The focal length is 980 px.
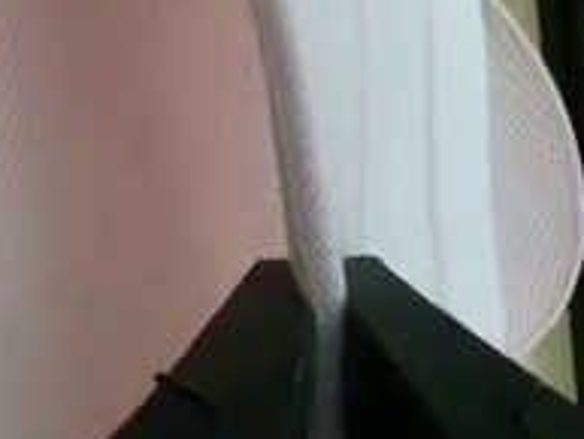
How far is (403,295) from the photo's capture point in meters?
0.095

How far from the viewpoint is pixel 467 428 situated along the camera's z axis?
0.070m

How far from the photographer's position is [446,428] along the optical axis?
0.229ft

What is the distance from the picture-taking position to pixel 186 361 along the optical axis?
7.9 cm

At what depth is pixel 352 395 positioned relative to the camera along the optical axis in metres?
0.093

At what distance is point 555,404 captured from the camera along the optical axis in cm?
7.4
